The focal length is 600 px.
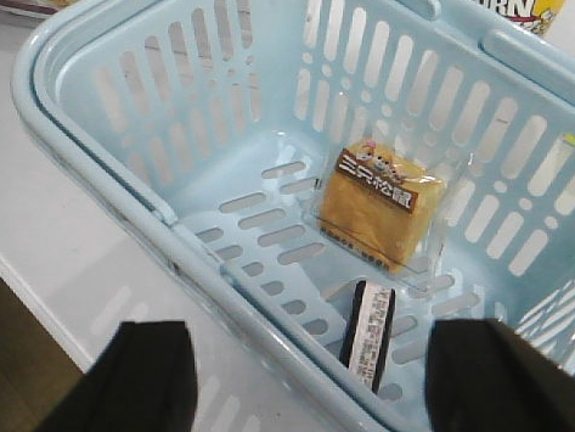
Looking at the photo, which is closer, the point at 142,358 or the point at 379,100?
the point at 142,358

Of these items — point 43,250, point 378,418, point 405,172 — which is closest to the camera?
point 378,418

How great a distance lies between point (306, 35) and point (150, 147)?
13.9cm

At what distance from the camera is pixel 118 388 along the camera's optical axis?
91 mm

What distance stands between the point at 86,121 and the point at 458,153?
23.7 cm

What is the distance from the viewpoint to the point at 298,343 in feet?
0.769

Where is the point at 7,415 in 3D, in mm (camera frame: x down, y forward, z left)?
(398, 1226, 559)

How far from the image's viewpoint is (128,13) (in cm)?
34.6

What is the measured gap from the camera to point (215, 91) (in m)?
0.440

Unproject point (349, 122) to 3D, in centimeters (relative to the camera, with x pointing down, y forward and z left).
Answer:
(-7.3, 46.1, -4.8)

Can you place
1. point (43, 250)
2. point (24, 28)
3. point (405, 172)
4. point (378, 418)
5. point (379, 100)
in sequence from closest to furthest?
point (378, 418), point (405, 172), point (379, 100), point (43, 250), point (24, 28)

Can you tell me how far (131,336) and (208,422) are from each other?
317mm

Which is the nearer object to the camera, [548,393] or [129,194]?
[548,393]

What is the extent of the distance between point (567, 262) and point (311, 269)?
17.4cm

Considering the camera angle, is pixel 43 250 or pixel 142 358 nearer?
pixel 142 358

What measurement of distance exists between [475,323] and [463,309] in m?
0.347

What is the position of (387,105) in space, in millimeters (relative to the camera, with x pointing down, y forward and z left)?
(-78, 420, -70)

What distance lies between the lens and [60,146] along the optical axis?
0.931 feet

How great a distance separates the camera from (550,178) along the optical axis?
14.08 inches

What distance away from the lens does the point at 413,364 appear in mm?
413

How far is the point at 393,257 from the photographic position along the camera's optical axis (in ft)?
1.392

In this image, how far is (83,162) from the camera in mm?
279

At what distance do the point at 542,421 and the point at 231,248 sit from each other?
0.385 metres
